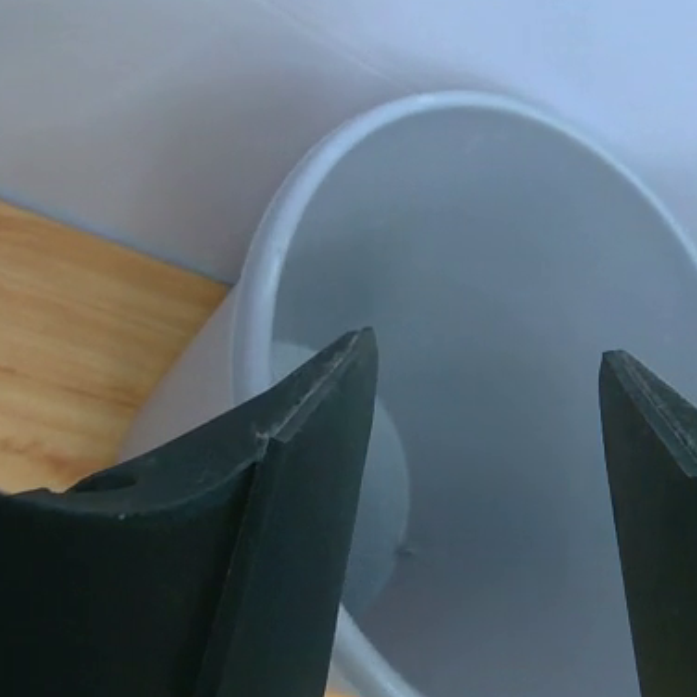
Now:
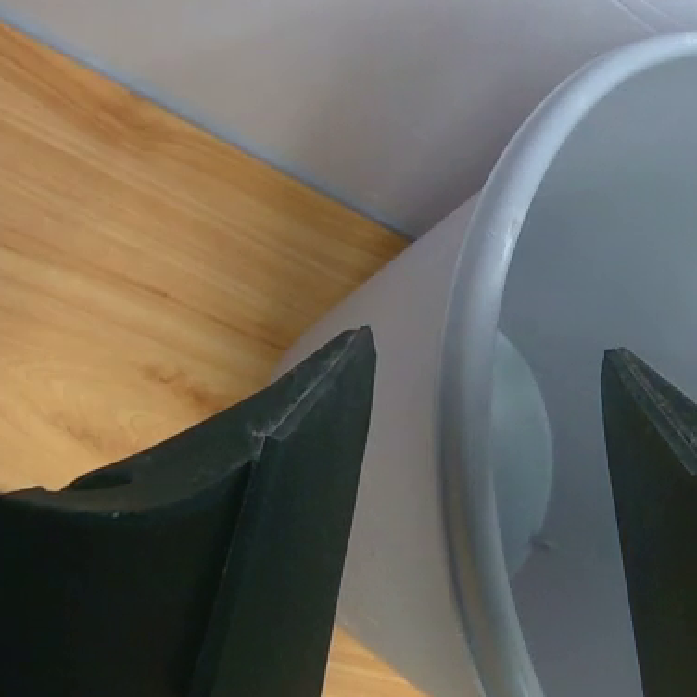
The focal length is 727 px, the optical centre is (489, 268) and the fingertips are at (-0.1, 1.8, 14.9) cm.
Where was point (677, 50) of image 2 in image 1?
[413, 108]
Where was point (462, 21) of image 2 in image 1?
[256, 99]
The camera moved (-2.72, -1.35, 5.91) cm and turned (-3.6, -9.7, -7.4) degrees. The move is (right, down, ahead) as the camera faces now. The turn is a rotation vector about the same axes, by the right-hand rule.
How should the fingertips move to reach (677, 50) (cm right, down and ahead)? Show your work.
In image 1: (413, 108)
Lens distortion: small
Corrected for the turn = (413, 108) rotated by (3.6, 9.7, 7.4) degrees = (560, 59)
Disparity in x = 560 − 677 = -117 px
Pixels from centre = 560 − 489 = 71 px
Depth = (focal length × move right − pixels from centre × move ahead) ÷ disparity = (727 × (-2.72) − 71 × 5.91) ÷ (-117) = (-1977.44 − 419.61) ÷ (-117) = -2397.05 ÷ (-117) = 20.5 cm
Right of the camera = (x − centre x) × depth ÷ focal length = (677 − 489) × 20.5 ÷ 727 = 5.3 cm
Down from the camera = (y − centre y) × depth ÷ focal length = (50 − 268) × 20.5 ÷ 727 = -6.1 cm
Offset = (right, down, depth) − fingertips = (5.3, -6.1, 20.5) − (-0.1, 1.8, 14.9) = (5.4, -7.9, 5.6) cm
If I closed now, would that point be between the fingertips? no
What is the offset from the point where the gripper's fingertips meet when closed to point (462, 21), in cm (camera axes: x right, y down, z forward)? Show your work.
In image 1: (256, 99)
Lens distortion: small
Corrected for the turn = (256, 99) rotated by (3.6, 9.7, 7.4) degrees = (409, 37)
Disparity in x = 409 − 462 = -53 px
Pixels from centre = 409 − 489 = -80 px
Depth = (focal length × move right − pixels from centre × move ahead) ÷ disparity = (727 × (-2.72) − (-80) × 5.91) ÷ (-53) = (-1977.44 − (-472.8)) ÷ (-53) = -1504.64 ÷ (-53) = 28.4 cm
Right of the camera = (x − centre x) × depth ÷ focal length = (462 − 489) × 28.4 ÷ 727 = -1.1 cm
Down from the camera = (y − centre y) × depth ÷ focal length = (21 − 268) × 28.4 ÷ 727 = -9.6 cm
Offset = (right, down, depth) − fingertips = (-1.1, -9.6, 28.4) − (-0.1, 1.8, 14.9) = (-1.0, -11.4, 13.5) cm
If I closed now, would that point be between the fingertips? no
